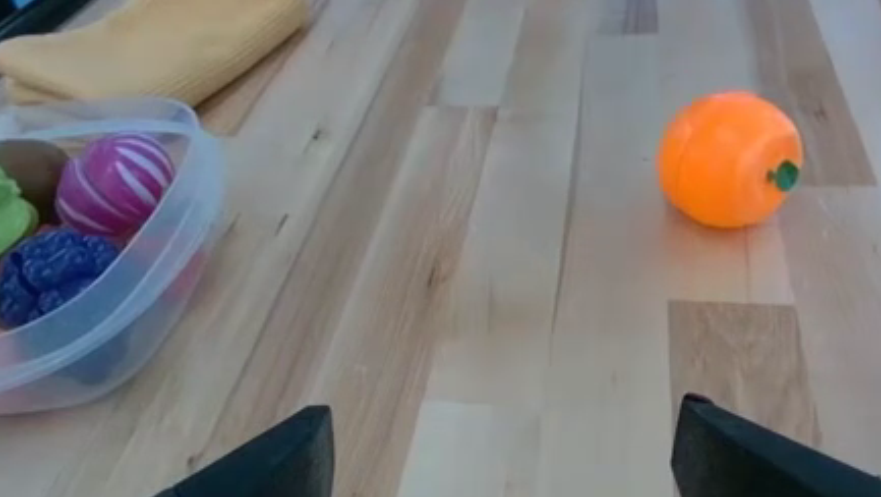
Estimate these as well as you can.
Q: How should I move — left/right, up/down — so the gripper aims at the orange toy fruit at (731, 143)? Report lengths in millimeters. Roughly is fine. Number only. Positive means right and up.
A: [105, 31]
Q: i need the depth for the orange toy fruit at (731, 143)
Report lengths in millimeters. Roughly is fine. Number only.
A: 259
